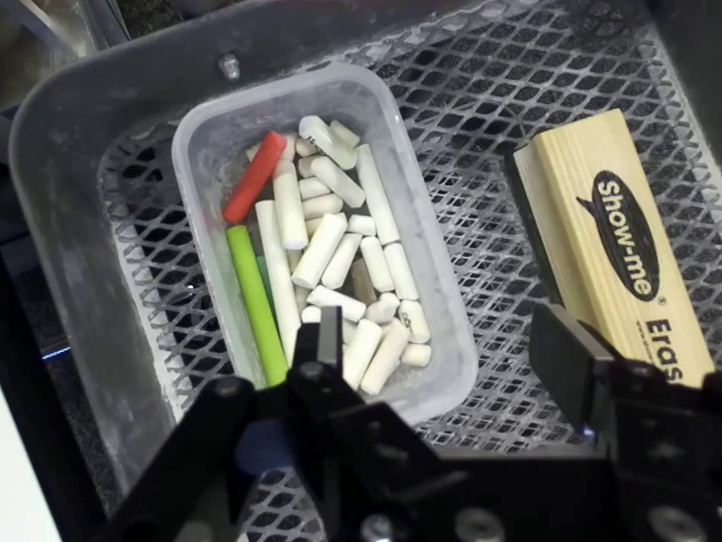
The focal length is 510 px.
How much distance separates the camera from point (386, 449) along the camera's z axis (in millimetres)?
88

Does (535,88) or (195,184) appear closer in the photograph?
(195,184)

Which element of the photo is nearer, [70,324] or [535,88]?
[70,324]

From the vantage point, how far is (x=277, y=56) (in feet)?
0.745

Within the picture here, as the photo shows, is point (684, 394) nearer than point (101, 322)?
Yes

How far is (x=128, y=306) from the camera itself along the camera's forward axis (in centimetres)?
22.7

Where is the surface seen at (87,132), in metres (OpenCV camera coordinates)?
(-0.117, -0.059, 0.215)

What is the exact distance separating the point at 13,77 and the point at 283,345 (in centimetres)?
56.0

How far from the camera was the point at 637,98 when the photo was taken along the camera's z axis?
0.845 feet

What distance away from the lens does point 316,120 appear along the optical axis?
8.78 inches

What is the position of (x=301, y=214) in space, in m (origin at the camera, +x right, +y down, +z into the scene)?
(-0.026, -0.024, 0.223)

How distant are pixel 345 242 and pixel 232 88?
9.1 centimetres

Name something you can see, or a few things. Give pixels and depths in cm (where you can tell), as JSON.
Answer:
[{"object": "wooden eraser", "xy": [624, 249], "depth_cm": 21.6}, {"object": "black mesh tray", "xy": [81, 302]}, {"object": "clear plastic container", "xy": [432, 264]}]

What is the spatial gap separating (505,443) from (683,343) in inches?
3.45

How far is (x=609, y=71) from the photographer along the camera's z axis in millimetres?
258

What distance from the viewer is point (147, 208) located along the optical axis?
238 millimetres

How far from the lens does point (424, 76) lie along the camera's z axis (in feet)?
0.824

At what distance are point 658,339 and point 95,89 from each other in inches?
9.58
